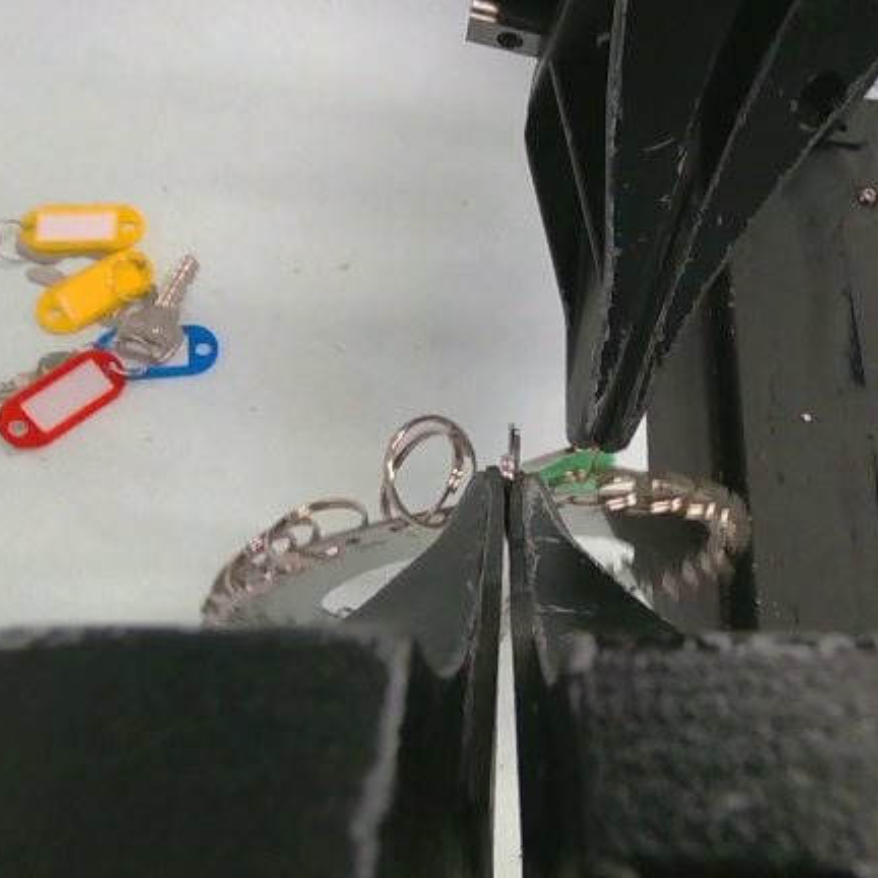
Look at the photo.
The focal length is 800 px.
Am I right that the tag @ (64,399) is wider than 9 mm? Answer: yes
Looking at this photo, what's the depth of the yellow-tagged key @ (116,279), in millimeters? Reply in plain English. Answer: The camera sees the yellow-tagged key @ (116,279) at a depth of 325 mm.
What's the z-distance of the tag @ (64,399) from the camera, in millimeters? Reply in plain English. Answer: The camera depth at the tag @ (64,399) is 301 mm.
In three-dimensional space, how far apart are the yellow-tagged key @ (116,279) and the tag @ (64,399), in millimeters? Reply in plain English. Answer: Measured in 3D, the distance from the yellow-tagged key @ (116,279) to the tag @ (64,399) is 55 mm.
